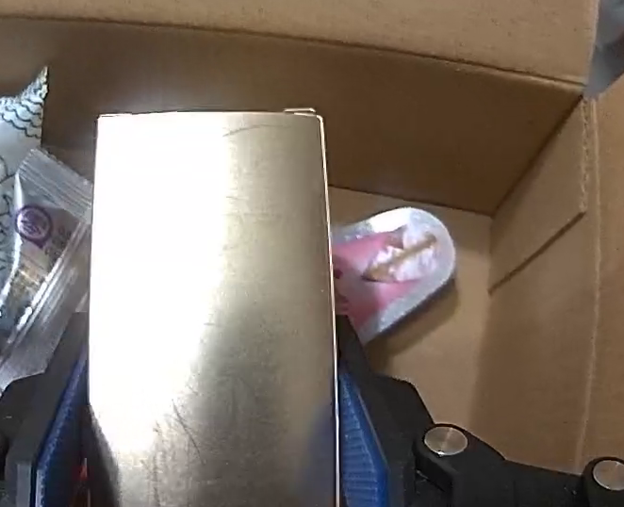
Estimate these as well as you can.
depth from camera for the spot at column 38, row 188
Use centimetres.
15.5 cm
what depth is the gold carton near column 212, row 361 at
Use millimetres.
98 mm
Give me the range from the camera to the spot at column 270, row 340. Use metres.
0.100 m
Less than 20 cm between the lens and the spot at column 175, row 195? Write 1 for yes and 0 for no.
1
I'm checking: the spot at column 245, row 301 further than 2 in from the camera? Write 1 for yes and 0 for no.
1
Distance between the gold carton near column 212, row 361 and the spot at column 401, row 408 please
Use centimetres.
3.3 cm
